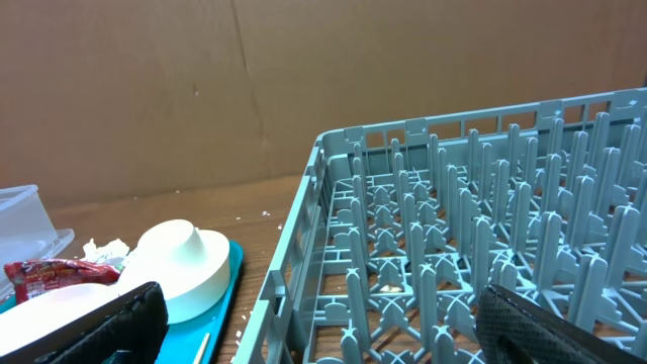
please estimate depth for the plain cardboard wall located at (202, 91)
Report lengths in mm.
587 mm, roughly.
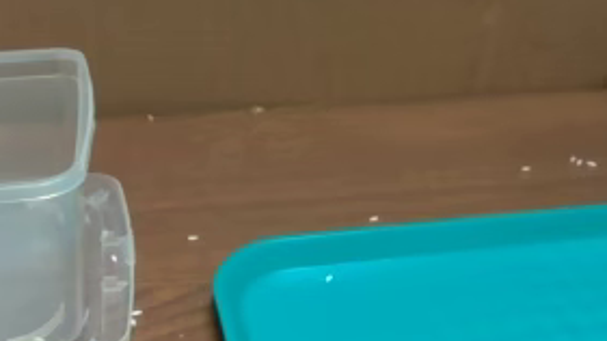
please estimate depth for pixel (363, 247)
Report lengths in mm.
421 mm, roughly.
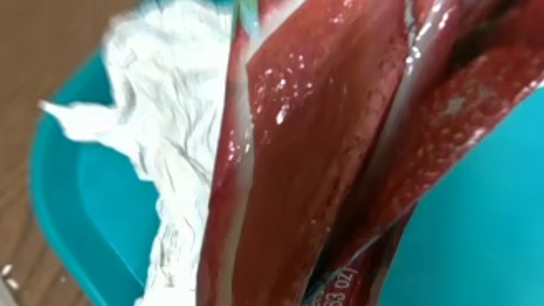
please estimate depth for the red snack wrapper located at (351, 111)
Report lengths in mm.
77 mm, roughly.
